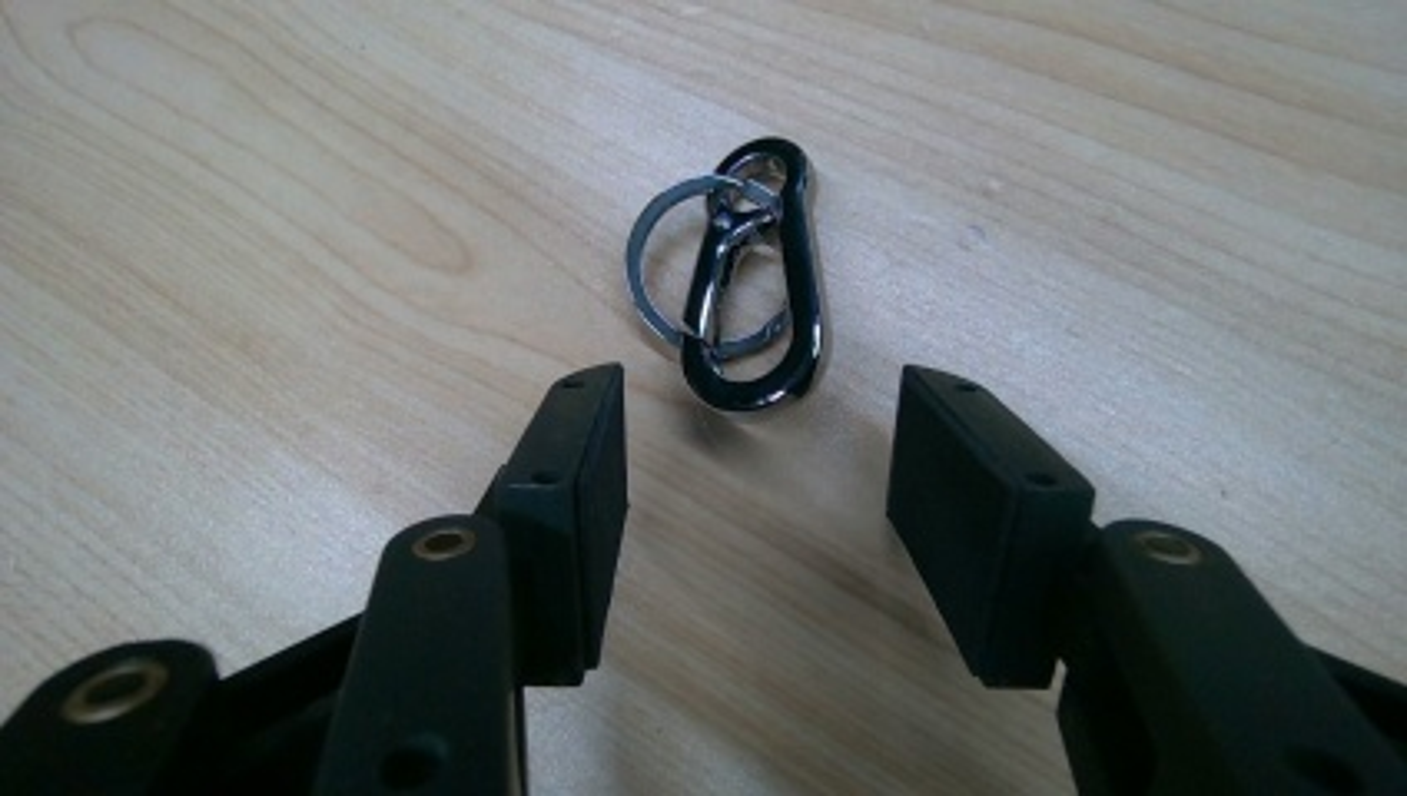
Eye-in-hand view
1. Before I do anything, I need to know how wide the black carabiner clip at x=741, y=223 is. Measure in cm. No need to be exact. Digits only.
2
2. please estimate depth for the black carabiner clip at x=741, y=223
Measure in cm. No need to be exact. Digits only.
11
